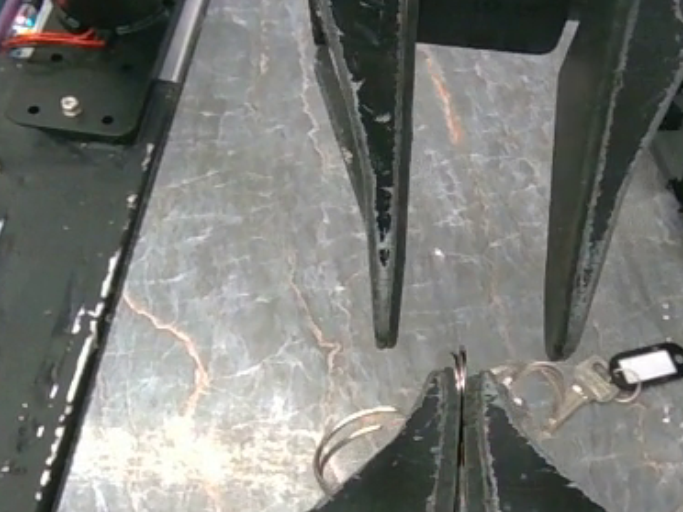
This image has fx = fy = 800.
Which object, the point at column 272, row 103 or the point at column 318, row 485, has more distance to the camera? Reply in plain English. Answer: That would be the point at column 272, row 103.
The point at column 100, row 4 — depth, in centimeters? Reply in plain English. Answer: Around 48 centimeters.
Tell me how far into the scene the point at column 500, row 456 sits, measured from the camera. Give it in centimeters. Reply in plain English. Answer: 10 centimeters or so.
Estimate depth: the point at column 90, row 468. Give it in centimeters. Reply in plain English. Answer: It's about 38 centimeters away.
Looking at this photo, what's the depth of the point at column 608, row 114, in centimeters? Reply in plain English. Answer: About 14 centimeters from the camera.
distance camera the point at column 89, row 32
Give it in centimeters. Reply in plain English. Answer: Depth: 50 centimeters.
